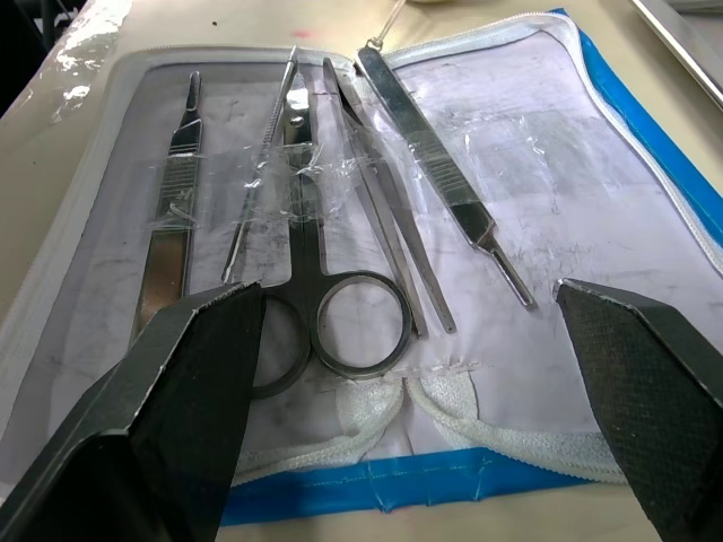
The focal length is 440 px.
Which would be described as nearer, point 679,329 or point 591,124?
point 679,329

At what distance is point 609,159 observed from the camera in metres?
0.125

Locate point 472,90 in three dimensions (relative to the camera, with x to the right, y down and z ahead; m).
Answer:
(0.039, -0.062, 0.153)

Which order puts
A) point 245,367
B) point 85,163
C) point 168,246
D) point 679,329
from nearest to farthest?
point 679,329, point 245,367, point 168,246, point 85,163

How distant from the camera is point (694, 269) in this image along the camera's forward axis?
10.3cm

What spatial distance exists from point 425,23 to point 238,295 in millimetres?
162

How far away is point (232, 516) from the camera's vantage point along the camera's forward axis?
0.258 feet

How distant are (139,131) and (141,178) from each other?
27mm

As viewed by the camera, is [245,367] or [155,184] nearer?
[245,367]

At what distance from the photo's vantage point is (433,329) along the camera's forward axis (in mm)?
100

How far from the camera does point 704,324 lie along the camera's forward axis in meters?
0.094

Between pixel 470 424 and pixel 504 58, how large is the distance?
0.138m

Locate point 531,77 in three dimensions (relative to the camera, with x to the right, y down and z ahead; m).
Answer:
(0.060, -0.067, 0.156)

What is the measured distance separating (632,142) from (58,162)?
17.9 centimetres

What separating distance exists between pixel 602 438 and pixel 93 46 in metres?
0.251

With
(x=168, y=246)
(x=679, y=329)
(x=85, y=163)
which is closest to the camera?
(x=679, y=329)

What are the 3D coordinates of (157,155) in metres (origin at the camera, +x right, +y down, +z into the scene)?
(-0.064, -0.035, 0.139)

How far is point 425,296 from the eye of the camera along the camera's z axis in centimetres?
10.4

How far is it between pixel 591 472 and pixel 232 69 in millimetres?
165

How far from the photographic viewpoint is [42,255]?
115mm

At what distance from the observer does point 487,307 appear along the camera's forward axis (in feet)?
0.334

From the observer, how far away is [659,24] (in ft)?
0.571

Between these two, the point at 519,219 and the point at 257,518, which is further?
the point at 519,219
